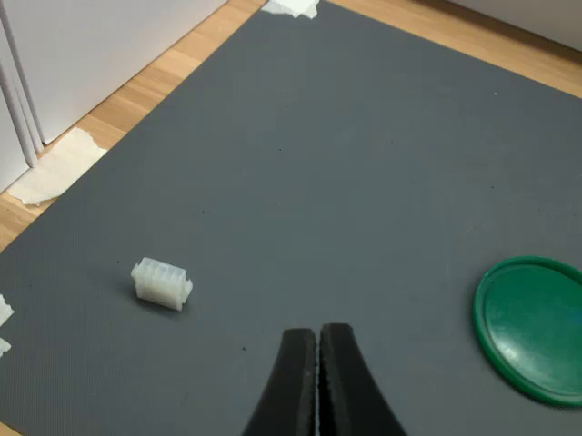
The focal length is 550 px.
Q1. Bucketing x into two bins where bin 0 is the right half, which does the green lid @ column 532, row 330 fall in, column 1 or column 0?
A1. column 0

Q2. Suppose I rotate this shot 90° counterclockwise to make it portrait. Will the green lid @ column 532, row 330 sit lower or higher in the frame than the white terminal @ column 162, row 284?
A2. higher

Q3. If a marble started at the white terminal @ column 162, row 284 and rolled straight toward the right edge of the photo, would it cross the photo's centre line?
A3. yes

